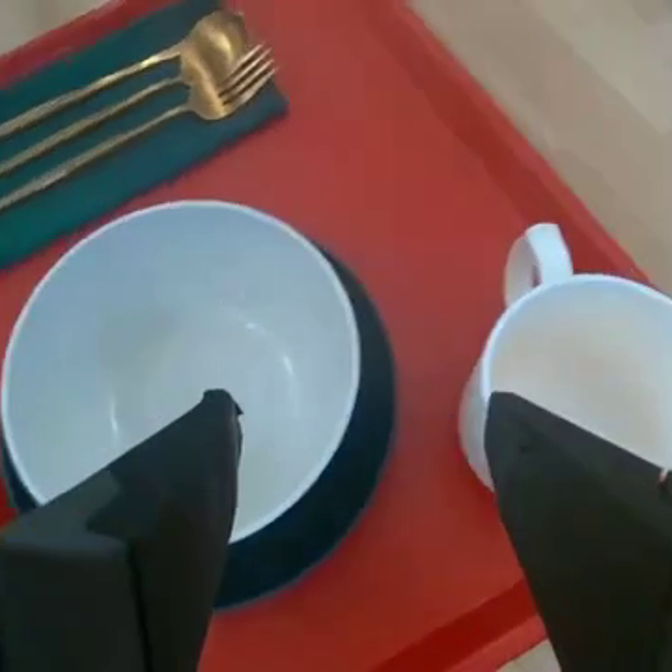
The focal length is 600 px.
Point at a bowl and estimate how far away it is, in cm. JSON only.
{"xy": [155, 355], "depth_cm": 30.2}
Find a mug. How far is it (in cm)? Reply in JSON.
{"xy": [603, 374], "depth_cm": 24.5}
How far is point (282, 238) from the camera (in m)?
0.27
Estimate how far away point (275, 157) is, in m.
0.38
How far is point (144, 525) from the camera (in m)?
0.07
